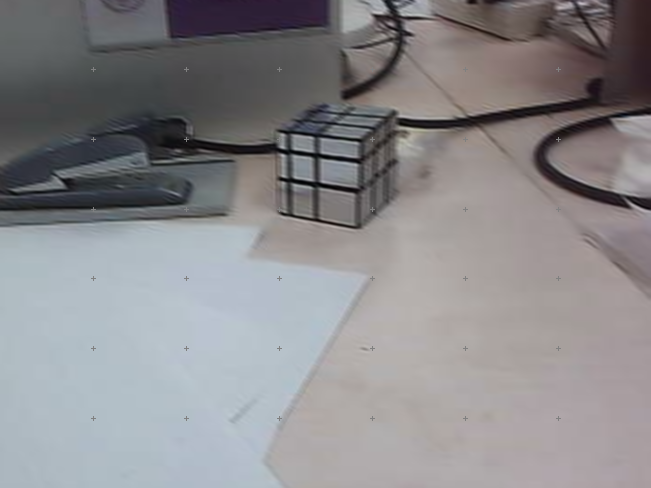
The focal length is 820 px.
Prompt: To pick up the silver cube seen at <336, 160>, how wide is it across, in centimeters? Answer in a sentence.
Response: The estimated width of the silver cube seen at <336, 160> is 7.6 cm.

